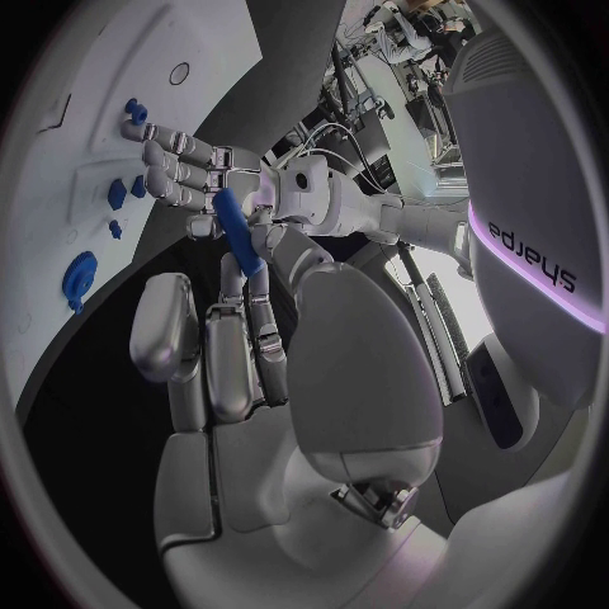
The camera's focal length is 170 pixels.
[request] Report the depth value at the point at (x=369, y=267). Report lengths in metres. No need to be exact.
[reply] about 2.4m
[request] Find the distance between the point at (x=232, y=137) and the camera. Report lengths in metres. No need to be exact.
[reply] about 0.3m
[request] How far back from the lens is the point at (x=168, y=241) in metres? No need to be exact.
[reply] about 0.4m
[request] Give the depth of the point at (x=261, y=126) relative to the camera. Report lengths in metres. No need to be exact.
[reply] about 0.3m
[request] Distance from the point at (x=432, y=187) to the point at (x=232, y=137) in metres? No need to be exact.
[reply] about 3.8m
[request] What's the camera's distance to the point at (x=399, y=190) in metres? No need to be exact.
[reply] about 2.6m
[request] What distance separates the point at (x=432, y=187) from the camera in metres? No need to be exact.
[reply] about 2.4m
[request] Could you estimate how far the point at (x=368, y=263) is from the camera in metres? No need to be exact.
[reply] about 2.4m
